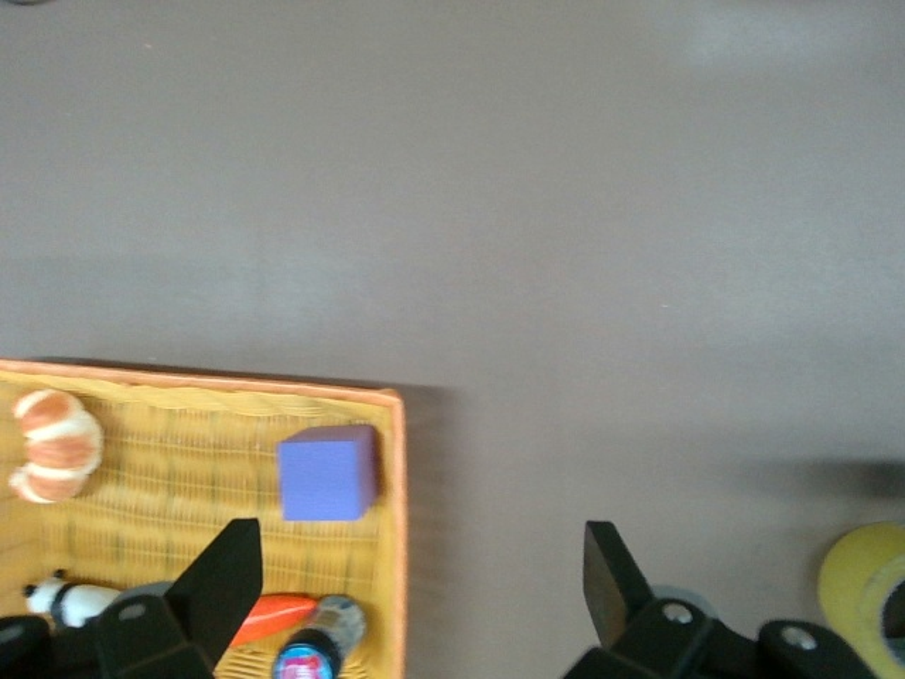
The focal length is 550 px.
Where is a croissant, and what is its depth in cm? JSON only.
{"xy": [64, 439], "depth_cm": 45.3}
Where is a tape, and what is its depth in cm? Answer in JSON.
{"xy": [863, 572], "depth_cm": 38.9}
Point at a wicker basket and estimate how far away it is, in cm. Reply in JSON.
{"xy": [190, 466], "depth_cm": 48.6}
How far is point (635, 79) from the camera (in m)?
0.43
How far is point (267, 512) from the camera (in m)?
0.48
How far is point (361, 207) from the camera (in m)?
0.46
